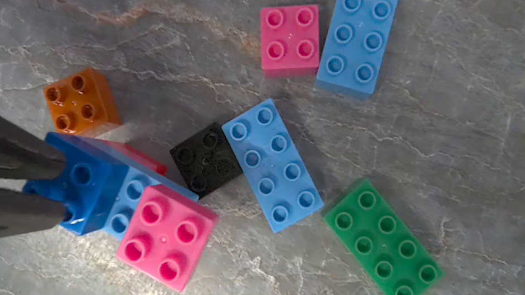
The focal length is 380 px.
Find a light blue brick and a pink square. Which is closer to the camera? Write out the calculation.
Light blue brick: pixel (366, 3), depth ~ 20.4 cm
Pink square: pixel (168, 229), depth ~ 15.5 cm
Comparison: 15.5 < 20.4
Closer to the camera: pink square
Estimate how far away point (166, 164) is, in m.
0.233
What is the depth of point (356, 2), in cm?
20.1
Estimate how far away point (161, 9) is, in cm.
23.1
